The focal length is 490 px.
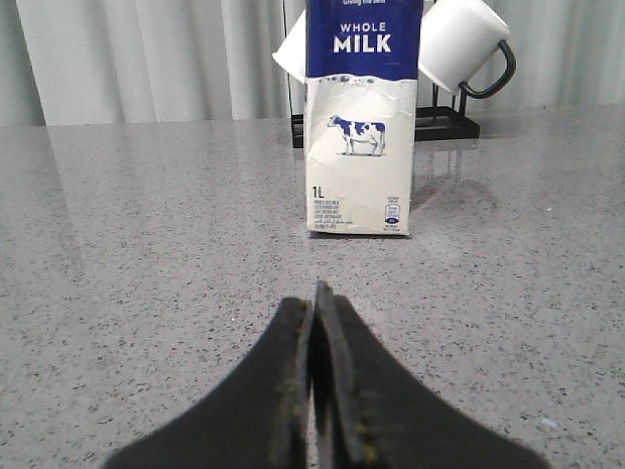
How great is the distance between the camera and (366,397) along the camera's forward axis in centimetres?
7.4

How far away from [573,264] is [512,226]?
62 millimetres

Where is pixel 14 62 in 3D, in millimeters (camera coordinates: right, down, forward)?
(-439, -254, 724)

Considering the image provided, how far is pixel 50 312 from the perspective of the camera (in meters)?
0.289

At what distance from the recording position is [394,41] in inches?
11.73

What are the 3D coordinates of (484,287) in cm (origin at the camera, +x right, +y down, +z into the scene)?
(10.0, 3.1, 29.0)

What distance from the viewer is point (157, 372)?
0.237 metres

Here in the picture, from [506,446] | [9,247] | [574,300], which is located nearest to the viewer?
[506,446]

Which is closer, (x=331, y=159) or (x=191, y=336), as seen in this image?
(x=191, y=336)

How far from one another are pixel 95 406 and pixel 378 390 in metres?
0.184

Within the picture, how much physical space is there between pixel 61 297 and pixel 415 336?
0.211m

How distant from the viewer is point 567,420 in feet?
0.657

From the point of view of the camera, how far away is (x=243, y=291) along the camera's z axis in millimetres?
299

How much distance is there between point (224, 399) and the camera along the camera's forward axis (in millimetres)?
73

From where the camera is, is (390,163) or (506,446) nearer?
(506,446)

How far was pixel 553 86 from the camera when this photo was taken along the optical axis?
2.421 ft

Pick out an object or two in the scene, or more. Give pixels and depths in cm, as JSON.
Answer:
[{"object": "cow", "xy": [363, 133], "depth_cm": 32.2}]

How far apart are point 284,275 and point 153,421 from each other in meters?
0.125
